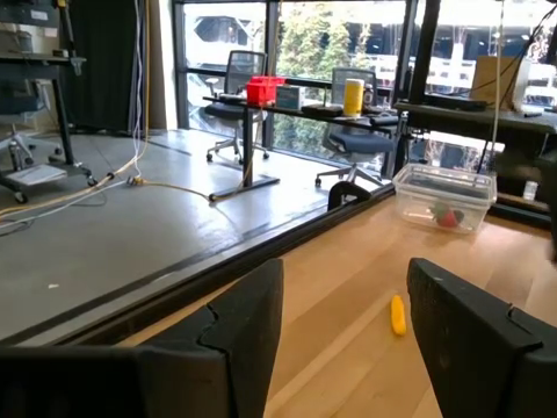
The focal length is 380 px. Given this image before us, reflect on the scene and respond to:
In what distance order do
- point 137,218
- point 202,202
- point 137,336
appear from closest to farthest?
1. point 137,336
2. point 137,218
3. point 202,202

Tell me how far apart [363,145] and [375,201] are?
7.505ft

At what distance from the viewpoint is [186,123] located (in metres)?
5.06

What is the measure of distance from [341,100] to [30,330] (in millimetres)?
2427

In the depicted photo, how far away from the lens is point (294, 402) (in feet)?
0.96

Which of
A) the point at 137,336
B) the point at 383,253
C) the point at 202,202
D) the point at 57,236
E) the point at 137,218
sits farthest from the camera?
the point at 202,202

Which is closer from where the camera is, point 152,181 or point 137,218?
point 137,218

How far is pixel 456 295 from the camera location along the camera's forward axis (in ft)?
0.25

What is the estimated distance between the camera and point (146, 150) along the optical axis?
426.1cm

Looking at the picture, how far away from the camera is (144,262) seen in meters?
2.12

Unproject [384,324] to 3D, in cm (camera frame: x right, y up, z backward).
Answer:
(11.2, -12.1, -38.4)

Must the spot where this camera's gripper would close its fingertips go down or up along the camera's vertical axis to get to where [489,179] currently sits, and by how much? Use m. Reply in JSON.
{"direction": "up", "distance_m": 0.075}

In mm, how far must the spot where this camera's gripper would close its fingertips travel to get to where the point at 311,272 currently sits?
372

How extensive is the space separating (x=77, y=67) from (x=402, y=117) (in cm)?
257.0

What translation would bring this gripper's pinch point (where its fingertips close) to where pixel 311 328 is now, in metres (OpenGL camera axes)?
(0.014, -0.100, -0.267)

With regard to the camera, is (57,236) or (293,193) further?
(293,193)

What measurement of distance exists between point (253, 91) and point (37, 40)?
5.603 feet

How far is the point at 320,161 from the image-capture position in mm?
4081

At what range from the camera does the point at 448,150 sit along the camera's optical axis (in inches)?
45.38

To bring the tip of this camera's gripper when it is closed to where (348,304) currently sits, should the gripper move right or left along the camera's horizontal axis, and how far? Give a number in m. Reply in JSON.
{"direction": "right", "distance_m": 0.059}

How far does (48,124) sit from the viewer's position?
3.93 m

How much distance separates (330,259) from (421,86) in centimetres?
85.2

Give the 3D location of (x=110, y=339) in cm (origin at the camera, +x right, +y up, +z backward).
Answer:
(-14.6, -11.5, -34.1)

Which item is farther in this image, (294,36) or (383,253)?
(294,36)

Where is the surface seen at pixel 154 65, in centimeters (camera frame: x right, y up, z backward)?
(-147.4, 172.8, -468.4)

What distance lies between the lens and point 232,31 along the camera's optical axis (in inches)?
168.23

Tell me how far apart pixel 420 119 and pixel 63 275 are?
6.034 feet
